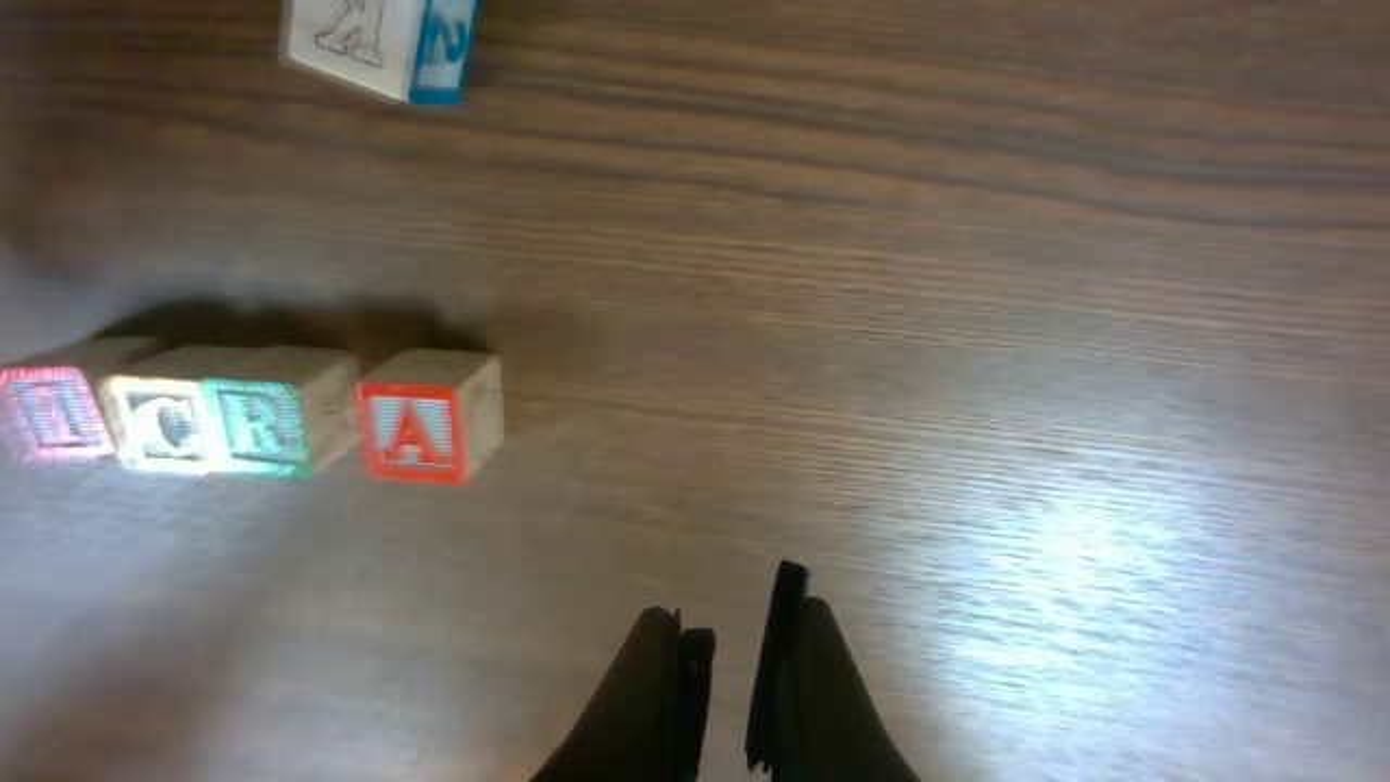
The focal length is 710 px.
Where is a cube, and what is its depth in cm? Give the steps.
Location: (51, 413)
Edges: (79, 344), (79, 459)
Size in the image = 459 − 344 = 115 px
True size ≈ 3.6 cm
Distance = focal length × true size ÷ size in the image = 710 × 3.6 ÷ 115 = 22.2 cm
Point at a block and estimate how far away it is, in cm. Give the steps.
Location: (431, 392)
Edges: (361, 417), (502, 417)
Size in the image = 502 − 361 = 141 px
True size ≈ 4.0 cm
Distance = focal length × true size ÷ size in the image = 710 × 4.0 ÷ 141 = 20.1 cm
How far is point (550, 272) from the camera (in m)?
0.208
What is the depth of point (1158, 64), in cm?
17.2
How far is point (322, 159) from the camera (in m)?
0.204
